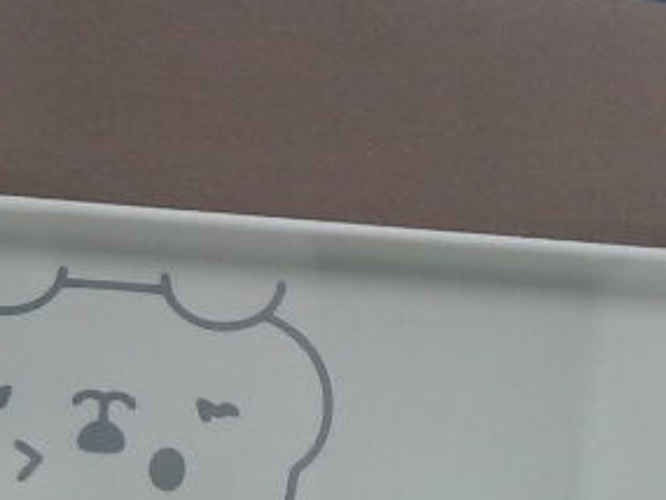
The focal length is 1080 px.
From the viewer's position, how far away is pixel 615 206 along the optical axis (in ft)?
0.835

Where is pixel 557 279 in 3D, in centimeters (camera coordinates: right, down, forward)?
(5.1, 0.7, 25.0)

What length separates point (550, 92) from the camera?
255 mm

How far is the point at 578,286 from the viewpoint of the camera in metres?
0.251

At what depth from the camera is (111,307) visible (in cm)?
24.1

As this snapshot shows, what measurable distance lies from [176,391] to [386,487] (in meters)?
0.052

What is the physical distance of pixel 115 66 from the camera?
0.807 ft

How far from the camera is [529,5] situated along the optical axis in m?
0.255

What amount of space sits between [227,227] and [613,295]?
90mm

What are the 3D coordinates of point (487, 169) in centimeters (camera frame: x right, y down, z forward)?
(3.6, -1.9, 25.2)

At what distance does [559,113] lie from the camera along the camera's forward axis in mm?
255

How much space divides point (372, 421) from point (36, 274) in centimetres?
8.3

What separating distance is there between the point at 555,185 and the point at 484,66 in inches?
1.26

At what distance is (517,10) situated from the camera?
255 mm

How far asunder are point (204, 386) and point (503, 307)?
0.071 m

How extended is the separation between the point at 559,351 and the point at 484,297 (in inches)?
0.83

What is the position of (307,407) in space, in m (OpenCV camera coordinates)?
(-0.006, 0.036, 0.245)

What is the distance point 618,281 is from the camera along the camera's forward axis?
9.88 inches
